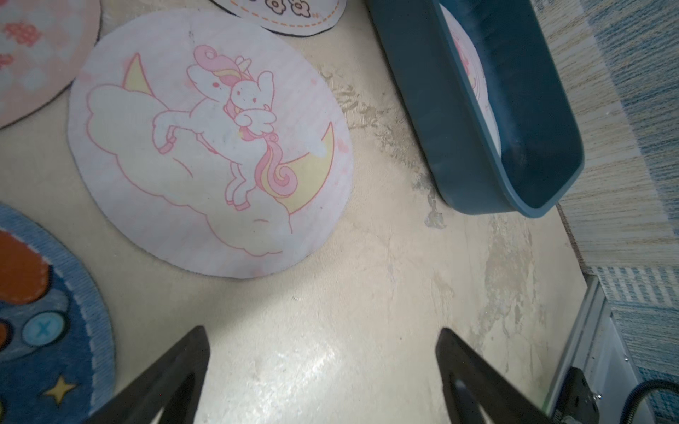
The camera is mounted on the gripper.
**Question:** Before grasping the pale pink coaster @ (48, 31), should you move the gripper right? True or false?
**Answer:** false

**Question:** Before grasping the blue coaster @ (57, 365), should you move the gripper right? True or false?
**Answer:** false

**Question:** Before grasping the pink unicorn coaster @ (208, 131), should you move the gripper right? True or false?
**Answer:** false

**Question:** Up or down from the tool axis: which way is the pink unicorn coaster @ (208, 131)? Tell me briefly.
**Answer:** It's up in the gripper's frame.

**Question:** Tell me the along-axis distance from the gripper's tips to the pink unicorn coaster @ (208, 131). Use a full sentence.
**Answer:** Moving straight along its axis, the tool tip reaches the level of the pink unicorn coaster @ (208, 131) after 93 mm.

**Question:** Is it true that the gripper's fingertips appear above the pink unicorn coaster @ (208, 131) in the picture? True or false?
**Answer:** False.

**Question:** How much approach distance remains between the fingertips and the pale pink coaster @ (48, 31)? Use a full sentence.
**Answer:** The forward distance from the fingertips along the approach axis to the pale pink coaster @ (48, 31) is 84 mm.

